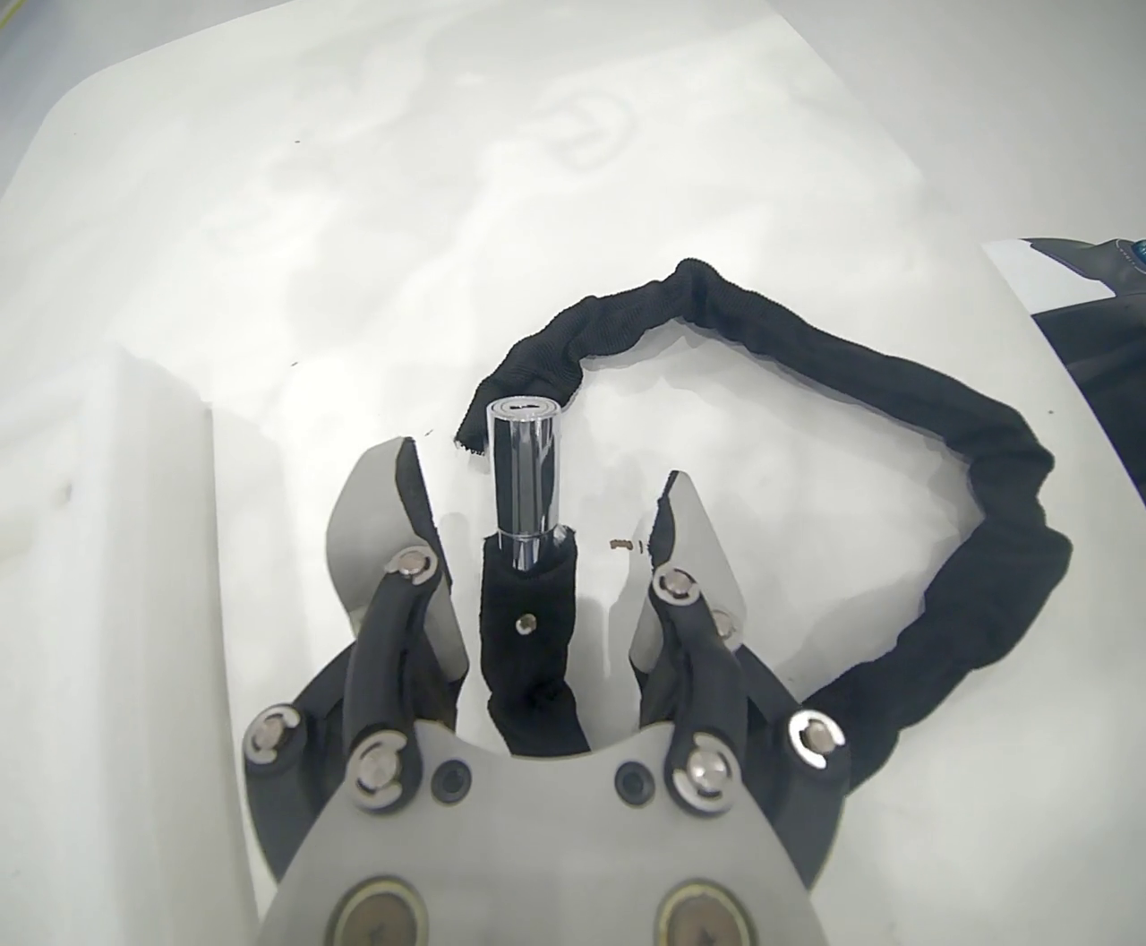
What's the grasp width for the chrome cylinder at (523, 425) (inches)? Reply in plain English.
A gripper closing on the chrome cylinder at (523, 425) needs an opening of about 0.6 in.
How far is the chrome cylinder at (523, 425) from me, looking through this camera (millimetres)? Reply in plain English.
The chrome cylinder at (523, 425) has a depth from the camera of 99 mm.
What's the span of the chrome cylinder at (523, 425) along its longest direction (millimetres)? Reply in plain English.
The maximum extent of the chrome cylinder at (523, 425) is roughly 43 mm.
